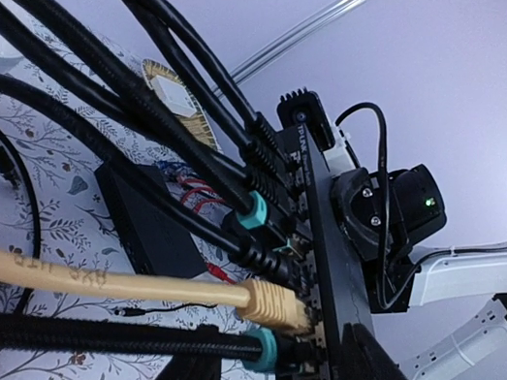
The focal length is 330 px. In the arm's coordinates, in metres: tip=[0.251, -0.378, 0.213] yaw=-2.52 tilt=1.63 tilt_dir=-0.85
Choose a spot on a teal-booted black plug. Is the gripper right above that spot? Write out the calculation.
Teal-booted black plug: pixel (284, 354)
Where the gripper would land: (281, 338)
Gap right in the picture ≈ -0.005 m
Gap up in the picture ≈ -0.012 m
Picture right, in the arm's axes = (cos(yaw), sin(yaw)) = (cos(-2.52), sin(-2.52)) = (-0.813, -0.582)
Picture up, in the arm's axes = (-sin(yaw), cos(yaw)) = (0.582, -0.813)
Move = gap right × picture right + gap up × picture up = -0.005 × (-0.813, -0.582) + (-0.012) × (0.582, -0.813) = (-0.003, 0.013) m
Target = tip + move = (0.251, -0.378) + (-0.003, 0.013) = (0.248, -0.365) m
Distance to move = √((-0.003)² + 0.013²) = 0.013 m
Lined up (within 0.02 m)? 0.013 < 0.02, so yes
